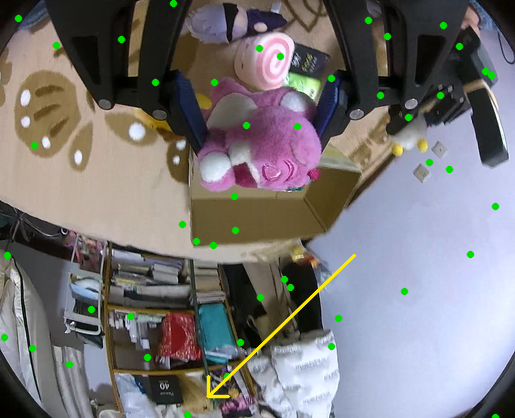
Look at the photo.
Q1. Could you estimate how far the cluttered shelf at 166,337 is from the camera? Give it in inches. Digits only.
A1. 28.7

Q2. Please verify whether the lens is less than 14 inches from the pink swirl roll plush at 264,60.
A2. yes

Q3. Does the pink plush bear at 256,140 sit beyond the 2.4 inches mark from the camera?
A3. yes

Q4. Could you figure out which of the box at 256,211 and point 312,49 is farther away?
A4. box at 256,211

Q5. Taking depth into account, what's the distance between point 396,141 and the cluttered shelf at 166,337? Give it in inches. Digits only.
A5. 42.8

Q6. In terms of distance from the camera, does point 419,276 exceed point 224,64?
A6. yes

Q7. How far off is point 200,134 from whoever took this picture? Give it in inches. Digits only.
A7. 3.7

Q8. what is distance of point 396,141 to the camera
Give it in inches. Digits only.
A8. 7.7

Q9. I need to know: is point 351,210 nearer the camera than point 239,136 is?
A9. no

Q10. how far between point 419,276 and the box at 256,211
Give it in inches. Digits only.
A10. 41.5

